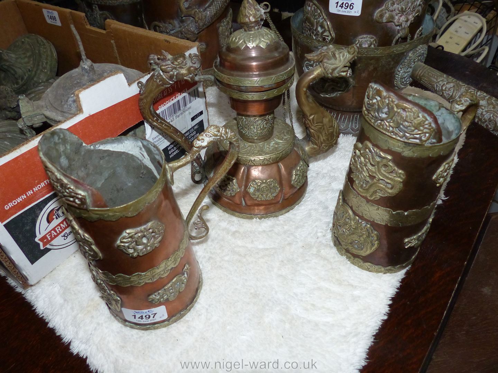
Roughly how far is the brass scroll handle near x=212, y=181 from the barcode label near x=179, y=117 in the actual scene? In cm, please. 20 centimetres
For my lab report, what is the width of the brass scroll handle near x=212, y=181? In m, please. 0.05 metres
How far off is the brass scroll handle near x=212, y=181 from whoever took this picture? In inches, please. 22 inches
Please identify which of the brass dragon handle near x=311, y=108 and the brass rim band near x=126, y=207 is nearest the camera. the brass rim band
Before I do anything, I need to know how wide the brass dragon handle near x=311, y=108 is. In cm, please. 6 centimetres
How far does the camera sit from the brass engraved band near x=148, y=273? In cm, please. 52 centimetres
